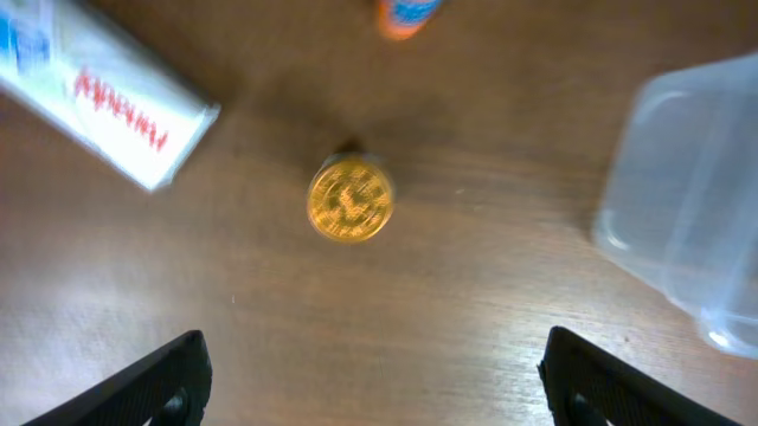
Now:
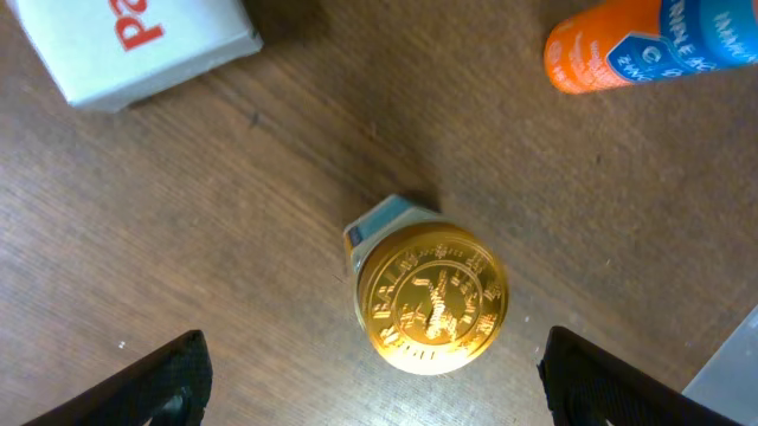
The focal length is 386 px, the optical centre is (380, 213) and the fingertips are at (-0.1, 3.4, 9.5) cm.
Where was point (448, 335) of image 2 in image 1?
[361, 216]
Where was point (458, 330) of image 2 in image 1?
[366, 212]
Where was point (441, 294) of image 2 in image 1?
[345, 197]
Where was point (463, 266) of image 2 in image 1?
[352, 179]
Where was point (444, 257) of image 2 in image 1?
[339, 178]
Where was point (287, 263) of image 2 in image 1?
[293, 222]
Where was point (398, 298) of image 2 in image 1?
[326, 207]
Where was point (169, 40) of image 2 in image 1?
[174, 136]
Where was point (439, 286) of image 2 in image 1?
[342, 194]
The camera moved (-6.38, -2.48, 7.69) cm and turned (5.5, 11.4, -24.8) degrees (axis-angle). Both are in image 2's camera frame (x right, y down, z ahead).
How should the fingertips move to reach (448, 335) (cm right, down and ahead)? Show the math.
Match in image 1: (361, 216)
Lens distortion: small
Without the rotation = (361, 216) rotated by (-5.5, -11.4, 24.8) degrees = (277, 227)
Disparity in x = 277 - 448 = -171 px
Pixels from centre = 277 - 380 = -103 px
Depth = (focal length · move right - pixels from centre · move ahead) / disparity = (386 · (-6.38) - (-103) · 7.69) / (-171) = (-2462.68 - (-792.07)) / (-171) = -1670.61 / (-171) = 9.8 cm
Right of the camera = (x - centre x) · depth / focal length = (448 - 380) · 9.8 / 386 = 1.7 cm
Down from the camera = (y - centre y) · depth / focal length = (335 - 213) · 9.8 / 386 = 3.1 cm
From the fingertips = (right, down, depth) - fingertips = (1.7, 3.1, 9.8) - (-0.1, 3.4, 9.5) = (1.8, -0.3, 0.3) cm
Would the fingertips close on that exact spot? yes
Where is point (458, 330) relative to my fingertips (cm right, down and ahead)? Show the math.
Match in image 1: (366, 212)
Lens distortion: small
Without the rotation = (366, 212) rotated by (-5.5, -11.4, 24.8) degrees = (283, 226)
Disparity in x = 283 - 458 = -175 px
Pixels from centre = 283 - 380 = -97 px
Depth = (focal length · move right - pixels from centre · move ahead) / disparity = (386 · (-6.38) - (-97) · 7.69) / (-175) = (-2462.68 - (-745.93)) / (-175) = -1716.75 / (-175) = 9.8 cm
Right of the camera = (x - centre x) · depth / focal length = (458 - 380) · 9.8 / 386 = 2.0 cm
Down from the camera = (y - centre y) · depth / focal length = (330 - 213) · 9.8 / 386 = 3.0 cm
From the fingertips = (right, down, depth) - fingertips = (2.0, 3.0, 9.8) - (-0.1, 3.4, 9.5) = (2.1, -0.4, 0.3) cm
Would the fingertips close on that exact spot? maybe
